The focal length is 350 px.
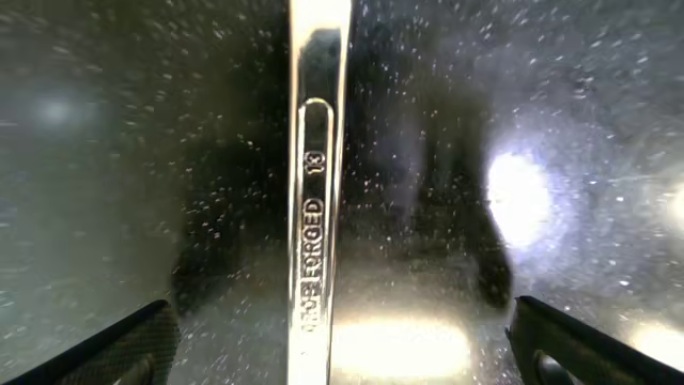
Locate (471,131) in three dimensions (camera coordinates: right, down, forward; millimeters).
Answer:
(34, -16, 86)

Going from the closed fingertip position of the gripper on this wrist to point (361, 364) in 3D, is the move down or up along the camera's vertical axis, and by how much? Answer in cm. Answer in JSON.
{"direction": "down", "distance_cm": 2.0}

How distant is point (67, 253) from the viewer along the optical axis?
0.329ft

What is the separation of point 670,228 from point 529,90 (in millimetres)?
58

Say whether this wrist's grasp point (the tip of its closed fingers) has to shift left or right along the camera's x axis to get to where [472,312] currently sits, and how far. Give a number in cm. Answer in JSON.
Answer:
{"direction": "right", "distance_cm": 4.2}

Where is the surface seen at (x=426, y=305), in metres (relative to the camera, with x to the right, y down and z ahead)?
(0.028, 0.034, 0.104)

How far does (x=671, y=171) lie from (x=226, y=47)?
11.6 cm

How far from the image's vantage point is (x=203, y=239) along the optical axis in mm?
97

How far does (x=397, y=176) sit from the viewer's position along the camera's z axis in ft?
0.298

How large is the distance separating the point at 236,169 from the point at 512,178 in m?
0.072

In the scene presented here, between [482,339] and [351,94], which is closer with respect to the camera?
[351,94]

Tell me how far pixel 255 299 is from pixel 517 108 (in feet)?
0.292

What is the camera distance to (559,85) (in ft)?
0.270

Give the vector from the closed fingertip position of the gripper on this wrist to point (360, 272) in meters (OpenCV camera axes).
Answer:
(0.007, -0.013, 0.004)

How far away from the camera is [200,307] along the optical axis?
0.106 meters

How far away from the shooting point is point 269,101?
0.085 meters

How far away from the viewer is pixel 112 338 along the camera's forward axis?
0.073 m

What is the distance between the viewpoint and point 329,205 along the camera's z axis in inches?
3.62

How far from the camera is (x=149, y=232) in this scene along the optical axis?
0.097 m

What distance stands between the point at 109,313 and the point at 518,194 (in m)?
0.126

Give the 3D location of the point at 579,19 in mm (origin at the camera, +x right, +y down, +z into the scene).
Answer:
(55, -39, 77)

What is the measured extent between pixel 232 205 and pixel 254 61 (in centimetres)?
3.8

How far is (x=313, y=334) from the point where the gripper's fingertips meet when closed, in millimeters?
12

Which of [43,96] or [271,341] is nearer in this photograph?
[43,96]
